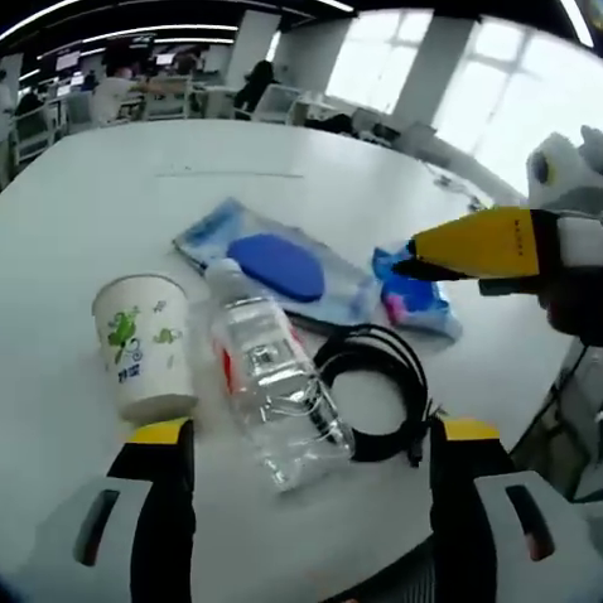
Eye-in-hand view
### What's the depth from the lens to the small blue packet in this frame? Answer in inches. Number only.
11.2

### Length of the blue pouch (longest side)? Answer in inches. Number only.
4.3

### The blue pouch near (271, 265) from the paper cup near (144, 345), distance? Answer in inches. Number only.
6.5

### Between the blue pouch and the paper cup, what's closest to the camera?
paper cup

